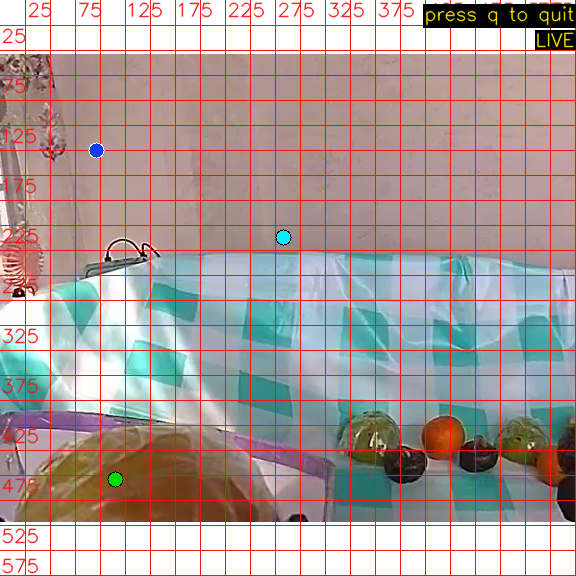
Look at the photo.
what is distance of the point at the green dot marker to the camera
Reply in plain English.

That's 3.6 in.

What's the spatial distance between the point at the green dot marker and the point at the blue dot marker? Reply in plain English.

About 45.3 in apart.

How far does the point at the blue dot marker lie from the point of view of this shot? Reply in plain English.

The depth is 44.2 in.

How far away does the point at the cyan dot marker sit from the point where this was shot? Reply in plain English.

Its depth is about 48.1 in.

